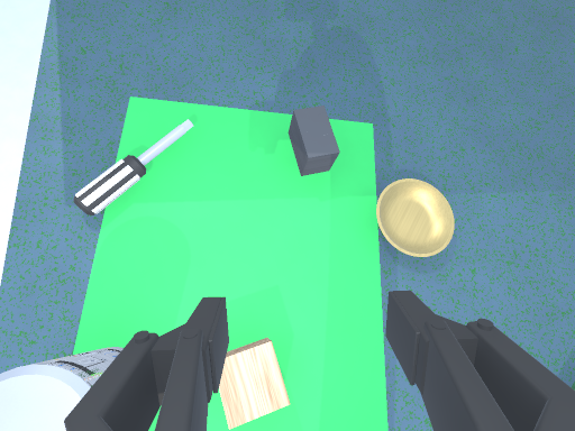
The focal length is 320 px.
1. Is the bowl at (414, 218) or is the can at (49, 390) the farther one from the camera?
The bowl
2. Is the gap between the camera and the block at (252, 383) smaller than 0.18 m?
No
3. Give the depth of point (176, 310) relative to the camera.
Around 0.278 m
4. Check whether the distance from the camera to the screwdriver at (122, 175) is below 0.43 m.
Yes
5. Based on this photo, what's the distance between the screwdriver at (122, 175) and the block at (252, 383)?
Around 0.203 m
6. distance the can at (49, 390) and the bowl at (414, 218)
Around 0.312 m
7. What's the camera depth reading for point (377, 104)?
Around 0.372 m
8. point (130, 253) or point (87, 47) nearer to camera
Point (130, 253)
